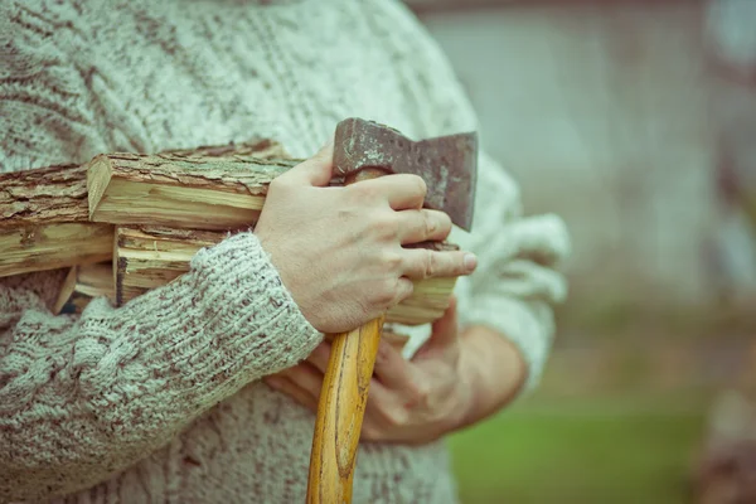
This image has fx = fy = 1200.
Question: How far into the scene is the sweater cuff near 251,306, counting from the camera, in cm? Just the number.
Answer: 93.3

Question: Please determine how far apart the split log near 182,245 and pixel 180,294 are. I need it in cm. Just the number.
Answer: 4.1

Question: what is distance of the split log near 182,245 to the camera
I need it in cm. Just the number.
Answer: 95.9

Question: Please tell me the depth of pixel 364,25 as seen from the camera. I need it in cm. Just the number.
Answer: 121.9

Question: What is the true 3D distance from the sweater cuff near 251,306 to pixel 54,74, in cm? Just the number.
Answer: 28.2

